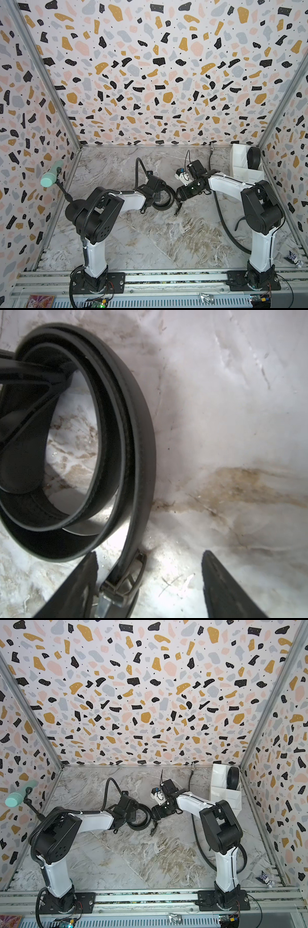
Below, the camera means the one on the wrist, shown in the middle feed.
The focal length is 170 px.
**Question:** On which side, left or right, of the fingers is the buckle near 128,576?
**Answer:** left

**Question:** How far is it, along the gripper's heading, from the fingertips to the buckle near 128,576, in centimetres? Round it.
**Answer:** approx. 1 cm

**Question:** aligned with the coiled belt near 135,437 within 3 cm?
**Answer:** no

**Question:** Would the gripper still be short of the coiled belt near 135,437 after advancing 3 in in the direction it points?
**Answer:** no

